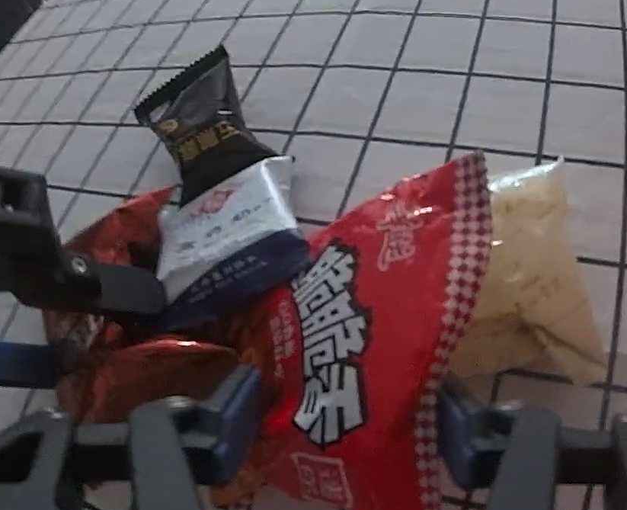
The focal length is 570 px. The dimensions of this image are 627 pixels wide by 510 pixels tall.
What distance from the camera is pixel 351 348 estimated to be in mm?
144

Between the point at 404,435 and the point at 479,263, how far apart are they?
0.05m

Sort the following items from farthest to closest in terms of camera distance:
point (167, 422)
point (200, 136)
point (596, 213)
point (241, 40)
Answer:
point (241, 40)
point (200, 136)
point (596, 213)
point (167, 422)

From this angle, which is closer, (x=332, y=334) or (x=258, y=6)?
(x=332, y=334)

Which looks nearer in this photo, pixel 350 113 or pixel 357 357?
pixel 357 357

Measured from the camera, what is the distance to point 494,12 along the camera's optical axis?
280 millimetres

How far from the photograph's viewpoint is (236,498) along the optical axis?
18.0cm

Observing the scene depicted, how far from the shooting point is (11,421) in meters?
0.23

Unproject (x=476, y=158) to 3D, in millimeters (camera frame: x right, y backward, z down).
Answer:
(48, -161, -28)

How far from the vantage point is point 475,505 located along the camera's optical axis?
16.2cm

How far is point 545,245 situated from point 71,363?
0.564 feet

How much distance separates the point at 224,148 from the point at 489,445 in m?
0.18

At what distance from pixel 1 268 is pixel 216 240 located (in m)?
0.08

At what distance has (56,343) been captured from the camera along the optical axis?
0.20 metres

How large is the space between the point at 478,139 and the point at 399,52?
0.250 feet

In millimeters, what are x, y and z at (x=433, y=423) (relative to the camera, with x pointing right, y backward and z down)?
(25, -115, 36)

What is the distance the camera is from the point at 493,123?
0.24 metres

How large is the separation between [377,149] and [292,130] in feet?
0.15

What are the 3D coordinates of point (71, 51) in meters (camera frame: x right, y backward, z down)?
(-0.188, -0.390, -0.155)

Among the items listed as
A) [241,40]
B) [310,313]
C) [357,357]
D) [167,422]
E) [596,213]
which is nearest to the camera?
[167,422]

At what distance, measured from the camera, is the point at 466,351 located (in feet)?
0.58

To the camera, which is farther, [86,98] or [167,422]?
[86,98]

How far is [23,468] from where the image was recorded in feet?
0.25
